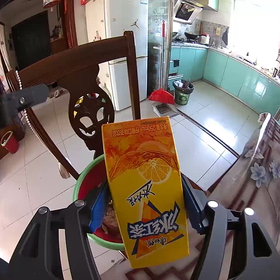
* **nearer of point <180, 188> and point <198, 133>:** point <180, 188>
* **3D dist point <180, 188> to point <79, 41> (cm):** 183.4
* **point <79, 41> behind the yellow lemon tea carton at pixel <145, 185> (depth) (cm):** 107.4
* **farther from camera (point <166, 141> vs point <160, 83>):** point <160, 83>
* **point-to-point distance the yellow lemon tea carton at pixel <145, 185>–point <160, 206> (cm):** 2.0
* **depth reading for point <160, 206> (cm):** 9.0
